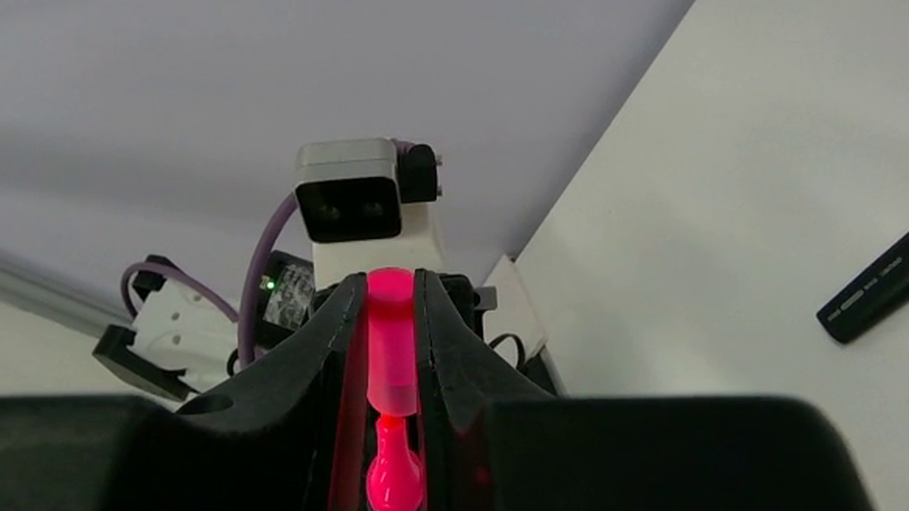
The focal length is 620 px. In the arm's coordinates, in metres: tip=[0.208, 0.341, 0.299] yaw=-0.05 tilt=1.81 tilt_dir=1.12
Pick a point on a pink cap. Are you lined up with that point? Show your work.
Pink cap: pixel (392, 342)
Going straight down, the gripper lands at: (399, 289)
Offset right in the image ≈ -0.013 m
Offset up in the image ≈ -0.003 m
Image right, in the arm's axes = (cos(yaw), sin(yaw)) = (cos(-0.05), sin(-0.05)) = (0.999, -0.050)
Image up, in the arm's axes = (-sin(yaw), cos(yaw)) = (0.050, 0.999)
Move = offset right · image right + offset up · image up = -0.013 · (0.999, -0.050) + (-0.003) · (0.050, 0.999) = (-0.013, -0.002) m
New position = tip + move = (0.208, 0.341) + (-0.013, -0.002) = (0.195, 0.339) m
Length of the move = √((-0.013)² + (-0.002)²) = 0.013 m
Lined up (within 0.02 m)? 0.013 < 0.02, so yes
